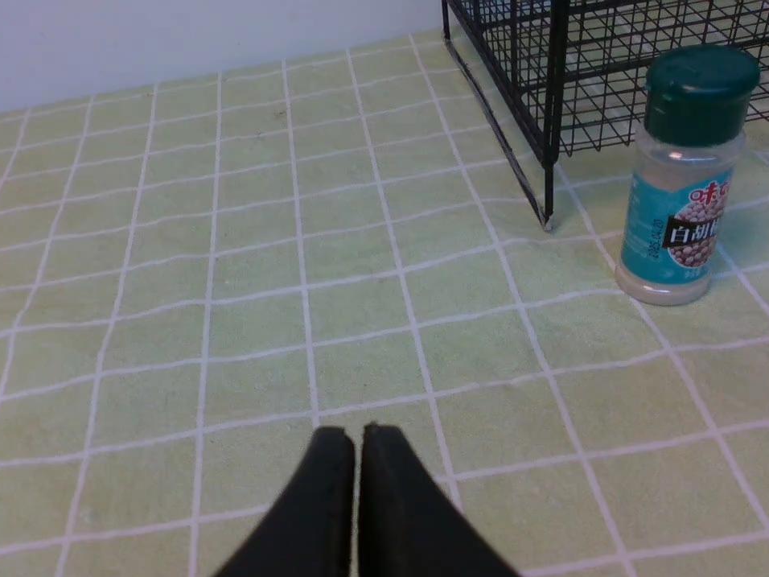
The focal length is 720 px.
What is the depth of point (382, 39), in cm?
54.9
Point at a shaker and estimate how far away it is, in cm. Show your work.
Location: (683, 176)
Opposite edges: (652, 303), (709, 45)
Apparent span = √((709 − 652)² + (303 − 45)²) = 264 px
True span ≈ 10.8 cm
Depth = focal length × true span ÷ apparent span = 720 × 10.8 ÷ 264 = 29.5 cm
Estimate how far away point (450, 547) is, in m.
0.079
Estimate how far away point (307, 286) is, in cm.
35.8
